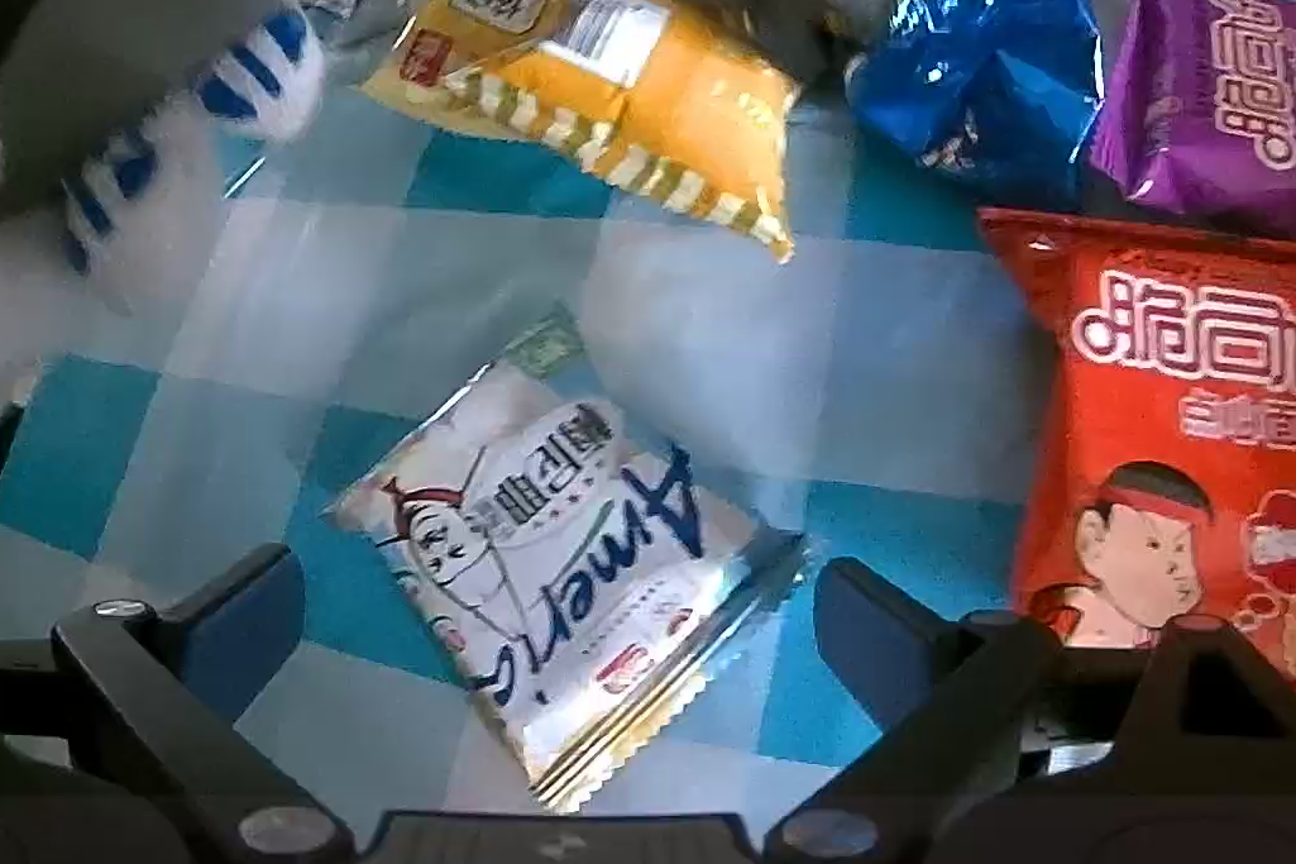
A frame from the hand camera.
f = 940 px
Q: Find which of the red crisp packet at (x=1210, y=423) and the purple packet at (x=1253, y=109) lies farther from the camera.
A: The purple packet.
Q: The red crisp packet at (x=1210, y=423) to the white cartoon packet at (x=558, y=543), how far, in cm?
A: About 12.3 cm.
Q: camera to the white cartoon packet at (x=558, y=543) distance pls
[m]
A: About 0.176 m.
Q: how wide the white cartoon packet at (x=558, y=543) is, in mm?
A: About 76 mm.
